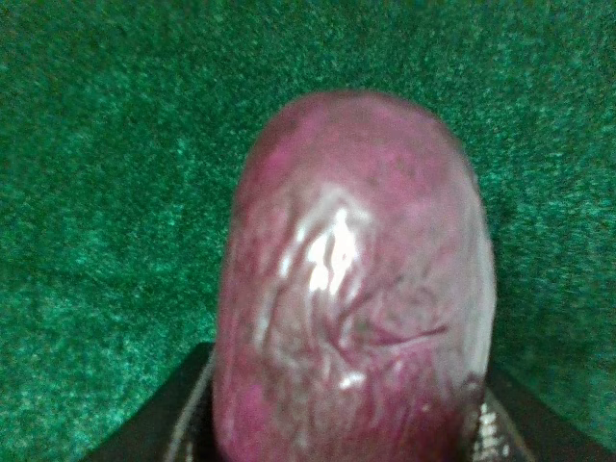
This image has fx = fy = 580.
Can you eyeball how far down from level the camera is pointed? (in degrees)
77
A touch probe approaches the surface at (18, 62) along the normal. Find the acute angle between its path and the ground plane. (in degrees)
90
